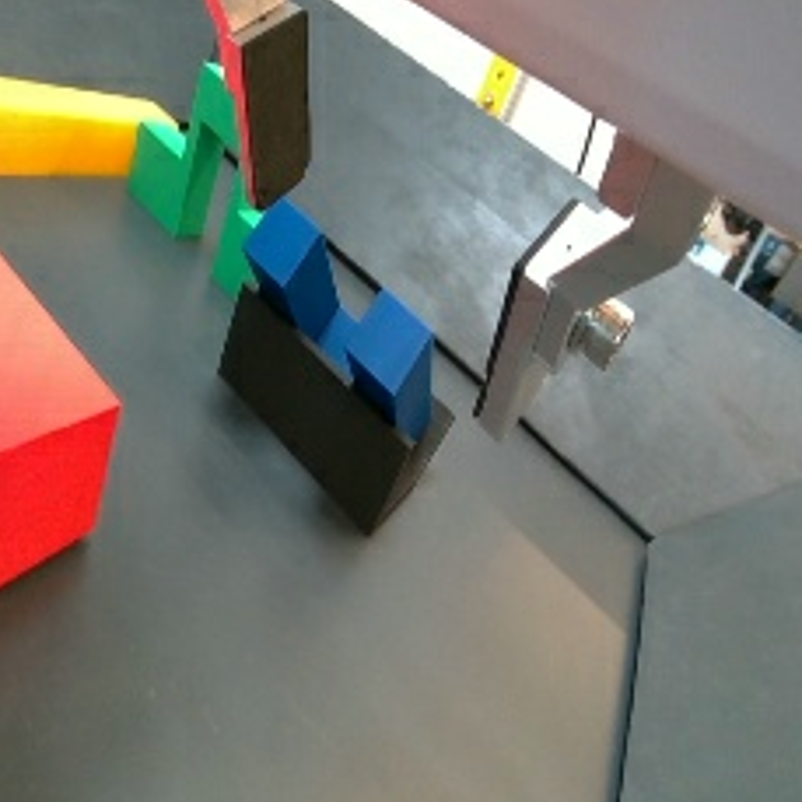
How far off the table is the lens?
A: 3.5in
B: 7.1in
B
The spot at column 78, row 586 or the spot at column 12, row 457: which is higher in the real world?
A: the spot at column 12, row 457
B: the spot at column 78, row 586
A
